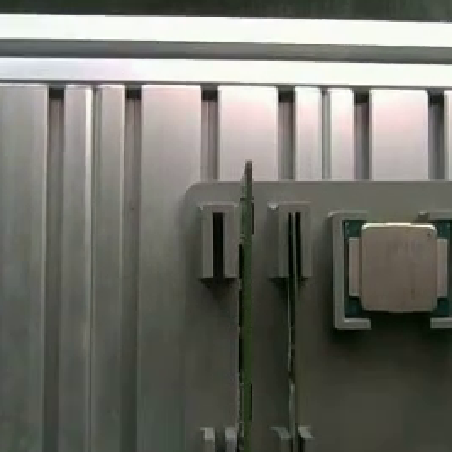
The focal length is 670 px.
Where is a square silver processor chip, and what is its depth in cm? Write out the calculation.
Position in the image: (400, 253)
Opposite edges: (399, 224), (399, 312)
Size in the image = 312 - 224 = 88 px
True size ≈ 4.3 cm
Depth = focal length * true size / size in the image = 670 * 4.3 / 88 = 32.7 cm
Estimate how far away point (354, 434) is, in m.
0.33
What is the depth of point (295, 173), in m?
0.35
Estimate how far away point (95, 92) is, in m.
0.35
